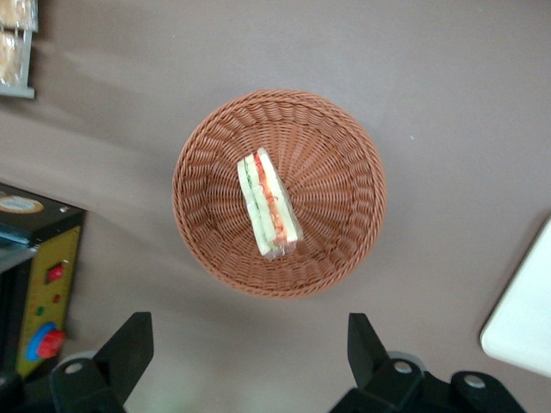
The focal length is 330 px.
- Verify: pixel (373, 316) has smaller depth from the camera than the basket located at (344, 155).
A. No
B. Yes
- A.
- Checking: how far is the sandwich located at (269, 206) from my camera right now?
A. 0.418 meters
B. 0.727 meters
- A.
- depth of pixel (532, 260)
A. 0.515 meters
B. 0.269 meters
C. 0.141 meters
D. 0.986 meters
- A.
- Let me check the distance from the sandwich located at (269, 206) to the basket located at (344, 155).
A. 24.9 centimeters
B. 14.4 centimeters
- B.
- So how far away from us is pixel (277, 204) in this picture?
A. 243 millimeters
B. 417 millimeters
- B.
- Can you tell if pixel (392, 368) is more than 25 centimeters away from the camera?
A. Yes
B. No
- B.
